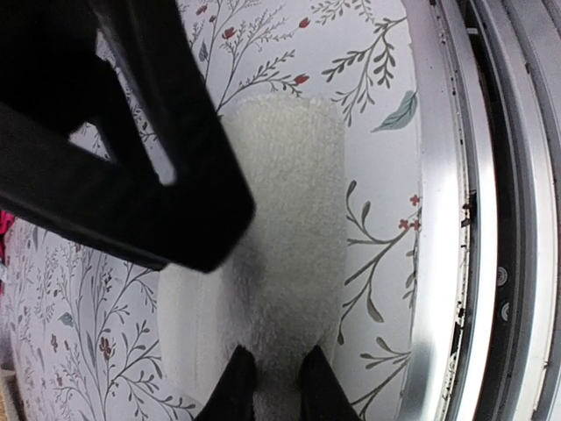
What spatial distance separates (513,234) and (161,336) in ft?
0.594

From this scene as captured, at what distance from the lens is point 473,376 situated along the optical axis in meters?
0.095

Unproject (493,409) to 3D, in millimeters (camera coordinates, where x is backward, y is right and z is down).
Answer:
(-85, 94, 88)

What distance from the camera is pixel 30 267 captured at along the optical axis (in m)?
0.248

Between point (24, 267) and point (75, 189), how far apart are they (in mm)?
355

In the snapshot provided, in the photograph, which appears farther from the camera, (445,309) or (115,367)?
(115,367)

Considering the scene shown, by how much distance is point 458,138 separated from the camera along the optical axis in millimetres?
113

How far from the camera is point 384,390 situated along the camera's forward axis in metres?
0.098

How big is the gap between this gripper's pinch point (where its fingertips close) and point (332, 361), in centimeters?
3.0

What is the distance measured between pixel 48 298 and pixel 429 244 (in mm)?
306

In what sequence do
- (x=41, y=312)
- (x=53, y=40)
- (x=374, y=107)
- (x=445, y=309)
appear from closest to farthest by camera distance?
1. (x=53, y=40)
2. (x=445, y=309)
3. (x=374, y=107)
4. (x=41, y=312)

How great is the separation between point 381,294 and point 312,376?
0.162 feet

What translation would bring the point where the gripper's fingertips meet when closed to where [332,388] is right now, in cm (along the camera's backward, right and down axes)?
(2.8, 1.4, -0.5)

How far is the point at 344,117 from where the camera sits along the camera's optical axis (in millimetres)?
132

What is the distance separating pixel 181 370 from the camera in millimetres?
136

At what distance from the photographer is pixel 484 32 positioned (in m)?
0.114

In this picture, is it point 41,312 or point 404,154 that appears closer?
point 404,154

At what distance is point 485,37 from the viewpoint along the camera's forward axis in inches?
4.48

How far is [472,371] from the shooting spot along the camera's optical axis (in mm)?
96

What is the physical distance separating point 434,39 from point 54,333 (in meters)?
0.356

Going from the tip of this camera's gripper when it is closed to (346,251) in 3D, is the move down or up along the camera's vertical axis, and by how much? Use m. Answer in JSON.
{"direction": "up", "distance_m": 0.034}

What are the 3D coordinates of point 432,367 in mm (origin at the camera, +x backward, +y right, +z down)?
(-95, 61, 64)

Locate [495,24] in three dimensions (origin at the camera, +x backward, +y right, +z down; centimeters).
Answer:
(-10.6, 11.3, -9.4)

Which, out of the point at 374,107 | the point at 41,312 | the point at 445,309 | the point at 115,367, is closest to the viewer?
the point at 445,309

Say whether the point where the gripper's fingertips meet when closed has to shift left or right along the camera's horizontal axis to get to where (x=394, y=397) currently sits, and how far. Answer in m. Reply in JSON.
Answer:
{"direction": "right", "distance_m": 0.046}

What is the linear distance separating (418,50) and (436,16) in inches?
1.26

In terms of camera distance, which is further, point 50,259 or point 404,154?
point 50,259
